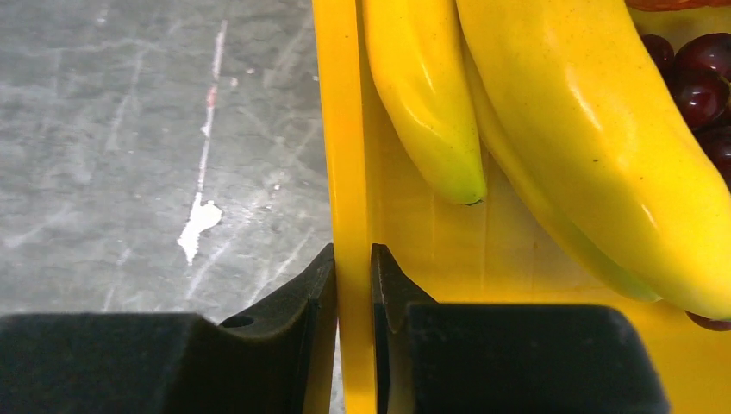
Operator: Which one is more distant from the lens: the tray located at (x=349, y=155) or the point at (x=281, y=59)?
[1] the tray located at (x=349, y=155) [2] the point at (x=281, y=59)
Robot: 2
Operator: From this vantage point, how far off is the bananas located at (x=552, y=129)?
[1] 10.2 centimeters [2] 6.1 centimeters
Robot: 1
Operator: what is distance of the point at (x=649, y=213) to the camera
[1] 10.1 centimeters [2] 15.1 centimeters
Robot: 1
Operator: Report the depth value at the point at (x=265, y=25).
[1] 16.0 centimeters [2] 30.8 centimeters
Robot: 1
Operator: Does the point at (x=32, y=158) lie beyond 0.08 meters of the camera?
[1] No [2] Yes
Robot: 2
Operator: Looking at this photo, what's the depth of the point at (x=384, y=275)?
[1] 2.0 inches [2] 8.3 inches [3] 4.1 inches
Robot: 3
